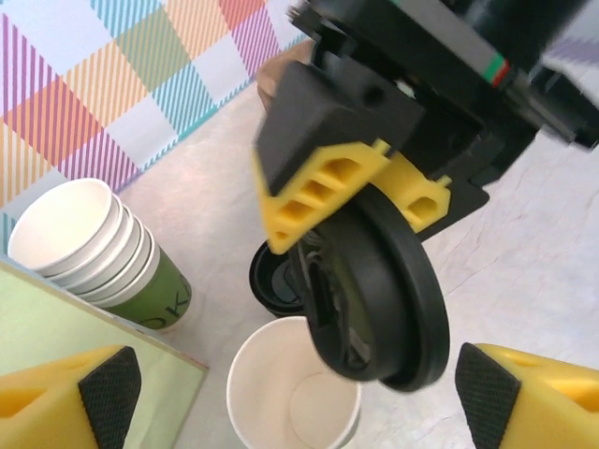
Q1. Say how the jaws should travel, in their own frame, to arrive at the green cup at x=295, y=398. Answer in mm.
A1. In the gripper's own frame, the offset from the fingertips to the green cup at x=295, y=398 is 1 mm right, 212 mm down and 160 mm forward.

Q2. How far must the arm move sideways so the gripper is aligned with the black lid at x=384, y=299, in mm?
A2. Roughly 27 mm right for the black lid at x=384, y=299.

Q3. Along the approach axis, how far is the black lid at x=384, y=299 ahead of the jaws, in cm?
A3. 2.3 cm forward.

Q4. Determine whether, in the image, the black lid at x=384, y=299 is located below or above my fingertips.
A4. The black lid at x=384, y=299 appears above the fingertips in the image.

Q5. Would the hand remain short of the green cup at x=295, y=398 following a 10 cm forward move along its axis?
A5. yes

